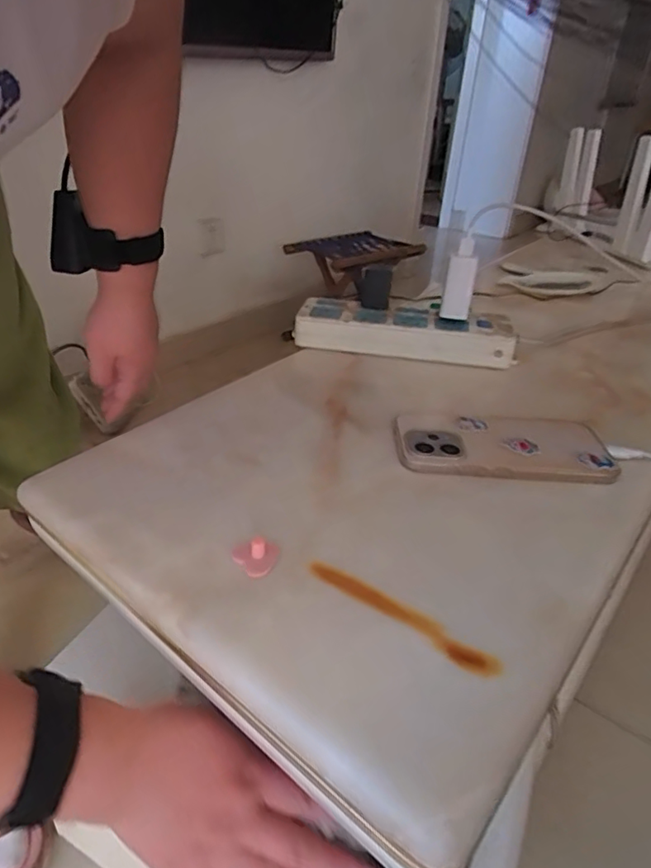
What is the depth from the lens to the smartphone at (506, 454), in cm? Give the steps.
Edges: (394, 443), (609, 453)
Real size across the view ≈ 17.4 cm
Size in the image = sqrt((609 - 394)^2 + (453 - 443)^2) = 215 px
Focal length ≈ 550 px
Depth = focal length * real size / size in the image = 550 * 17.4 / 215 = 44.5 cm
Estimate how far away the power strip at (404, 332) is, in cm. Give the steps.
Edges: (295, 320), (517, 345)
Real size across the view ≈ 24.9 cm
Size in the image = sqrt((517 - 295)^2 + (345 - 320)^2) = 223 px
Depth = focal length * real size / size in the image = 550 * 24.9 / 223 = 61.4 cm
